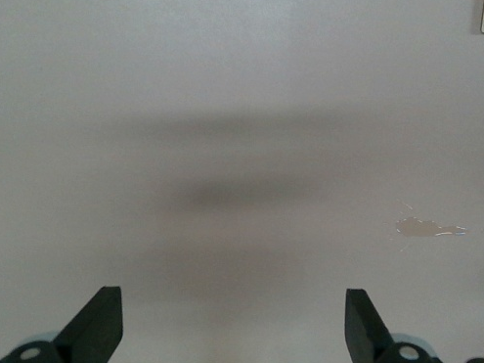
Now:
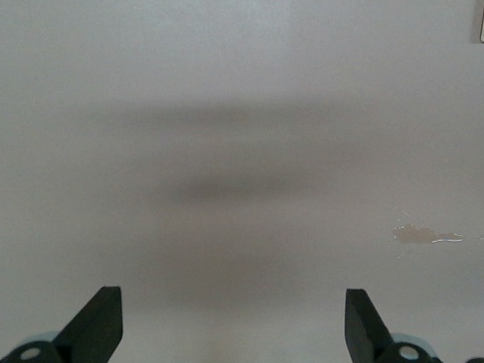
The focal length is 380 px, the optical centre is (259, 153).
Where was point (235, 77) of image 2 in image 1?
[236, 69]
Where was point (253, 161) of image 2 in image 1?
[255, 153]
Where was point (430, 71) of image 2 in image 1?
[431, 63]
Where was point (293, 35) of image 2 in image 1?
[294, 27]
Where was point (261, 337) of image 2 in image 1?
[264, 331]
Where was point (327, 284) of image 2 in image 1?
[329, 277]
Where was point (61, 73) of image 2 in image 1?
[65, 66]
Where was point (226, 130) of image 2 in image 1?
[228, 122]
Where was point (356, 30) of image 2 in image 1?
[356, 22]
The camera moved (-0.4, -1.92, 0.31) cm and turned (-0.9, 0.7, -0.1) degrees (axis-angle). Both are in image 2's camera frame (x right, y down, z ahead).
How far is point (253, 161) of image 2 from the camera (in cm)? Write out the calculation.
Match in image 1: (255, 153)
Lens distortion: small
Without the rotation = (255, 153) rotated by (0.9, -0.7, 0.1) degrees = (250, 147)
Shift in y = 147 - 161 = -14 px
Pixels from centre = 147 - 153 = -6 px
Depth = (focal length * move down - pixels from centre * move ahead) / shift = (380 * (-1.92) - (-6) * 0.31) / (-14) = (-729.6 - (-1.86)) / (-14) = -727.74 / (-14) = 52.0 cm
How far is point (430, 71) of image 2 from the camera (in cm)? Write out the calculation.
Match in image 1: (431, 63)
Lens distortion: small
Without the rotation = (431, 63) rotated by (0.9, -0.7, 0.1) degrees = (426, 57)
Shift in y = 57 - 71 = -14 px
Pixels from centre = 57 - 153 = -96 px
Depth = (focal length * move down - pixels from centre * move ahead) / shift = (380 * (-1.92) - (-96) * 0.31) / (-14) = (-729.6 - (-29.76)) / (-14) = -699.84 / (-14) = 50.0 cm
